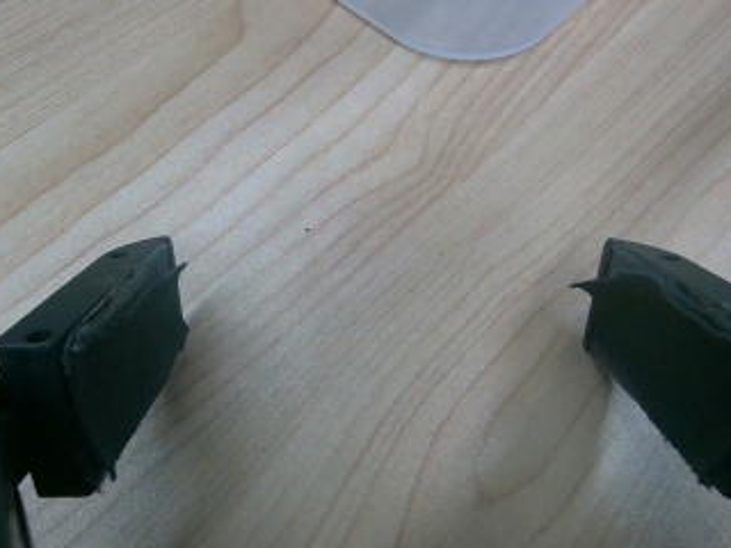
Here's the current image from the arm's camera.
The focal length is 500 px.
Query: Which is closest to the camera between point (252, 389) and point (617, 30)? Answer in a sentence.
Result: Between point (252, 389) and point (617, 30), the one closer to the camera is point (252, 389).
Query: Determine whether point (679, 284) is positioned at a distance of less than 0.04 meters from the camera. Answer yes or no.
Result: no
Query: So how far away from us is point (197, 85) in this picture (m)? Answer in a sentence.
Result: Point (197, 85) has a depth from the camera of 0.13 meters.
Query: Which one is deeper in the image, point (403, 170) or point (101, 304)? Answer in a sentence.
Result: Looking at point (101, 304) and point (403, 170), the one further back is point (403, 170).
